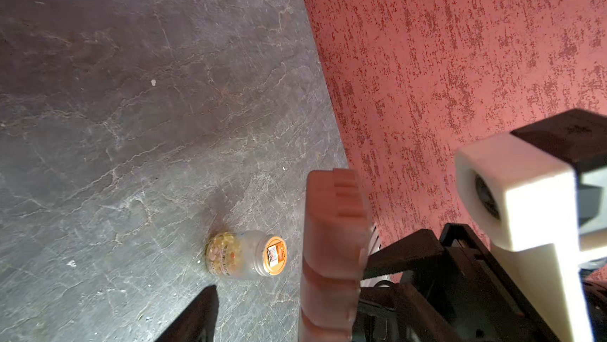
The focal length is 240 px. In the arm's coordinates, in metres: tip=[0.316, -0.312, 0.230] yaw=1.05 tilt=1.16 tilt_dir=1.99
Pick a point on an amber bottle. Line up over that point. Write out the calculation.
Amber bottle: at (246, 255)
Spot straight below the gripper: (108, 278)
Offset right in the picture ≈ 0.094 m
Offset up in the picture ≈ 0.017 m
Picture right, in the arm's axes = (cos(yaw), sin(yaw)) = (cos(1.05), sin(1.05)) = (0.498, 0.867)
Picture up, in the arm's axes = (-sin(yaw), cos(yaw)) = (-0.867, 0.498)
Move = offset right × picture right + offset up × picture up = 0.094 × (0.498, 0.867) + 0.017 × (-0.867, 0.498) = (0.032, 0.090) m
Target = tip + move = (0.316, -0.312) + (0.032, 0.090) = (0.348, -0.222) m
Length of the move = √(0.032² + 0.090²) = 0.096 m
Lined up before moving (within 0.02 m)? 0.096 ≥ 0.02, so no
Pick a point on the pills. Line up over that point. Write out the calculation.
Pills: at (222, 249)
Spot straight below the gripper: (108, 278)
Offset right in the picture ≈ 0.091 m
Offset up in the picture ≈ 0.023 m
Picture right, in the arm's axes = (cos(yaw), sin(yaw)) = (cos(1.05), sin(1.05)) = (0.498, 0.867)
Picture up, in the arm's axes = (-sin(yaw), cos(yaw)) = (-0.867, 0.498)
Move = offset right × picture right + offset up × picture up = 0.091 × (0.498, 0.867) + 0.023 × (-0.867, 0.498) = (0.025, 0.090) m
Target = tip + move = (0.316, -0.312) + (0.025, 0.090) = (0.341, -0.222) m
Length of the move = √(0.025² + 0.090²) = 0.093 m
Lined up before moving (within 0.02 m)? 0.093 ≥ 0.02, so no
